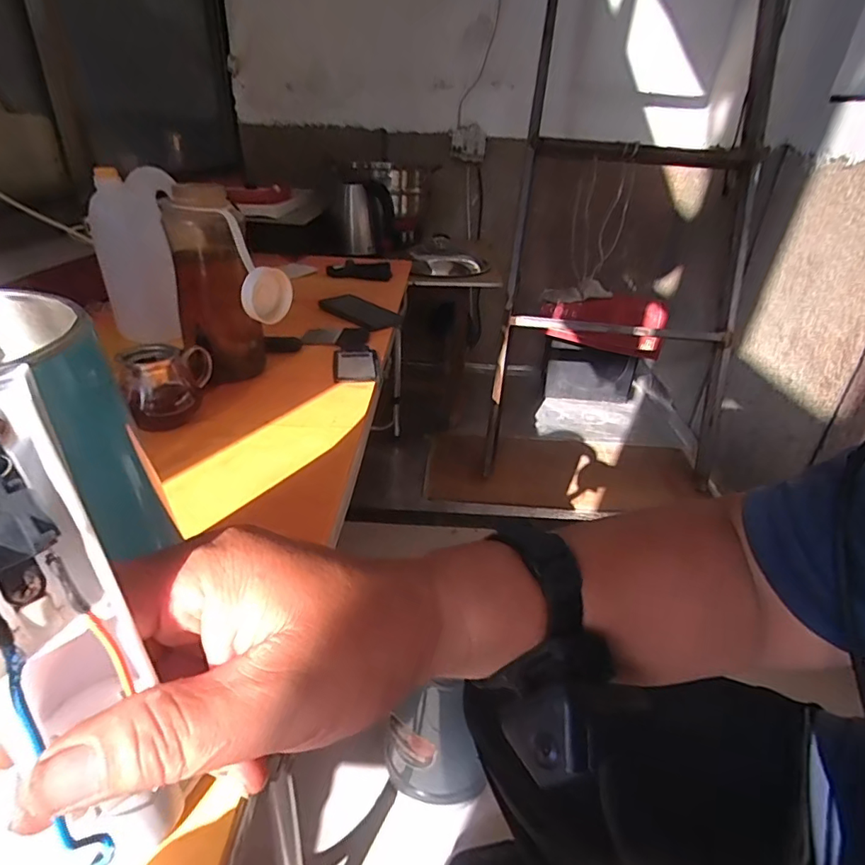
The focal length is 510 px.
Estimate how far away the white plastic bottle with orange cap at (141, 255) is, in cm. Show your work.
Edge pixels: (135, 168), (143, 344)
True size ~ 27.0 cm
Size in pixels = sqrt((143 - 135)**2 + (344 - 168)**2) = 176 px
Distance from the camera = focal length * true size / size in pixels = 510 * 27.0 / 176 = 78.2 cm
